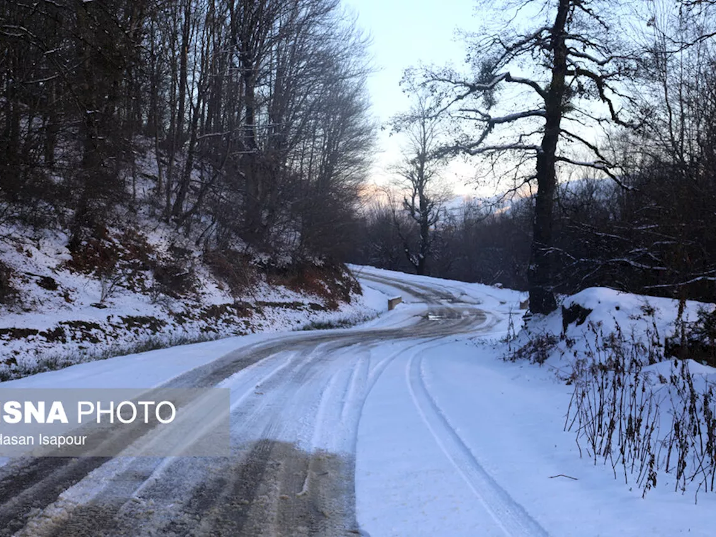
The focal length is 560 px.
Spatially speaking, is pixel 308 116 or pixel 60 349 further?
pixel 308 116

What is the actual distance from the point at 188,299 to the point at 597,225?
12068 millimetres

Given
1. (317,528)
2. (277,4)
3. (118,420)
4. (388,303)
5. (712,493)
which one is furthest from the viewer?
(388,303)

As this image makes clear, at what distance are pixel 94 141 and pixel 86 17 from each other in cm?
712

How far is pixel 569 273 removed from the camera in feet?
45.8

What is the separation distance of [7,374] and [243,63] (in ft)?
61.5

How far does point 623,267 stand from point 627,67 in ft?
15.1

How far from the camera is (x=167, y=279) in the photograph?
17663mm

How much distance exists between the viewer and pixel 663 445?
5718 millimetres

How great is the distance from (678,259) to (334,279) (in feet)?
70.6

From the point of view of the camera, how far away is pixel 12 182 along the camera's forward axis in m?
12.9

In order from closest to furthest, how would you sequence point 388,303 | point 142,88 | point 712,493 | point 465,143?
point 712,493
point 465,143
point 142,88
point 388,303

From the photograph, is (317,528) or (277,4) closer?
(317,528)

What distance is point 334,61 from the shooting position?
91.1 ft

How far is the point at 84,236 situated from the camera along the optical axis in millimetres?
16559

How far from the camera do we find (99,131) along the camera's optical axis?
16.9 meters

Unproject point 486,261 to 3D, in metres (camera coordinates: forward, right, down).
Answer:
(74.02, 16.91, -0.92)

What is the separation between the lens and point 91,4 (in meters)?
10.1

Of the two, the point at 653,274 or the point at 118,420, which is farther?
the point at 653,274

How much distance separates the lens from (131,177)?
2242 centimetres

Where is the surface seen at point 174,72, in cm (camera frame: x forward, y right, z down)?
(2028, -669, -714)

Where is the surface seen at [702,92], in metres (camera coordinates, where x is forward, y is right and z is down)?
(17.10, 10.43, -5.32)

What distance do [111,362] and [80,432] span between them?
4306 mm
